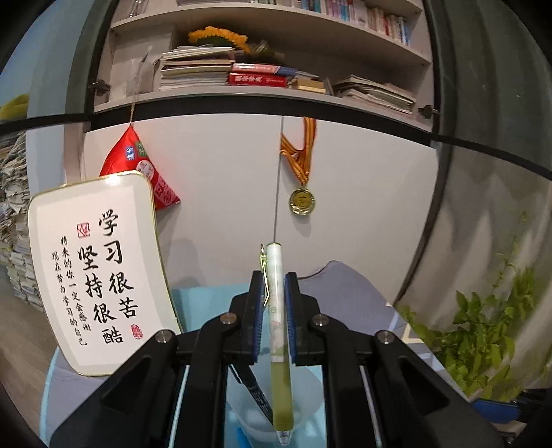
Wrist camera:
further back: the spot at pixel x=289, y=366 or the black pen at pixel x=255, y=389	black pen at pixel x=255, y=389
the frosted plastic cup at pixel x=311, y=389 camera range (mm)	196
additional distance the spot at pixel x=186, y=245 beyond the spot at pixel x=338, y=288 (mm)	127
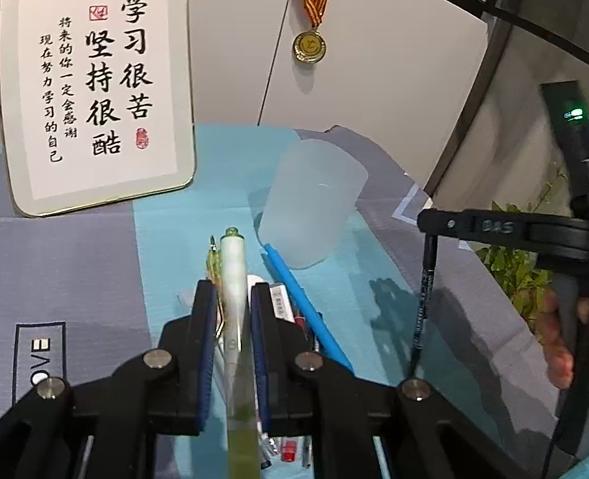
further back: the blue pen at pixel x=306, y=305 or the medal at pixel x=309, y=44	medal
the spot at pixel x=400, y=374 camera range (mm)	265
additional distance the spot at pixel x=159, y=105 beyond the framed calligraphy board at pixel x=96, y=89 (mm)	46
